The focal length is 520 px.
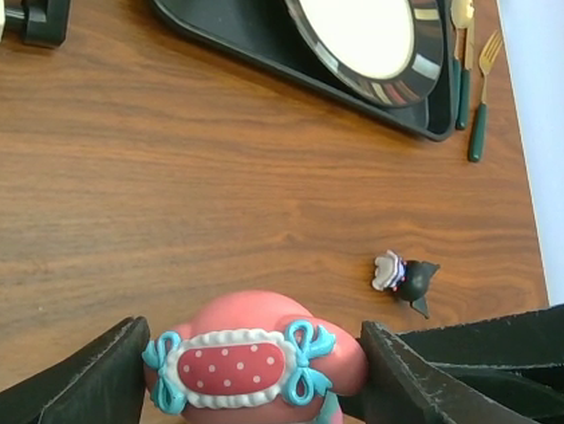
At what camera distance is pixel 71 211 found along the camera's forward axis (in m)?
0.312

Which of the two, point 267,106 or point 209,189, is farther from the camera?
point 267,106

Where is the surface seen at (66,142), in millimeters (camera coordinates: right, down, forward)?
(-131, -42, 320)

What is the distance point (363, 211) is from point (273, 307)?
34.8 cm

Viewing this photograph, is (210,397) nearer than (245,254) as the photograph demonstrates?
Yes

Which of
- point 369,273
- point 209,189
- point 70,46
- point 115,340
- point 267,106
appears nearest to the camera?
point 115,340

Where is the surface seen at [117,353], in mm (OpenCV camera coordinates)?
(-37, 32, 115)

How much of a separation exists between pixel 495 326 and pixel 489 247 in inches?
17.92

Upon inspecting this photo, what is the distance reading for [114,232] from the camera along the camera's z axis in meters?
0.325

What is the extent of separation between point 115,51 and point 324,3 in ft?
0.677

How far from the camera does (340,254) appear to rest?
43.8 centimetres

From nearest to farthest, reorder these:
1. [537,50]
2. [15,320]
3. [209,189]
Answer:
[15,320], [209,189], [537,50]

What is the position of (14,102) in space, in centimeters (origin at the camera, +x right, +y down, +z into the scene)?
(-15.6, -6.3, 30.7)

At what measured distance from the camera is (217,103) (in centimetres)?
39.6

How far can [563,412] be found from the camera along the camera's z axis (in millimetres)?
146

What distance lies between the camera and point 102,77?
344mm

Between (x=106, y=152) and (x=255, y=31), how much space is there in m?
0.170

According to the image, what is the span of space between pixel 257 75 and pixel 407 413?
1.197 ft

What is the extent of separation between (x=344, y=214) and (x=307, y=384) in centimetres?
34.4

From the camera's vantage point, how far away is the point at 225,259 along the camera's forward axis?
0.369 m

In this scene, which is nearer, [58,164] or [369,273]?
[58,164]

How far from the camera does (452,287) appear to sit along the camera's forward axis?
0.523 m

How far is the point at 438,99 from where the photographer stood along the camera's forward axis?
0.555m
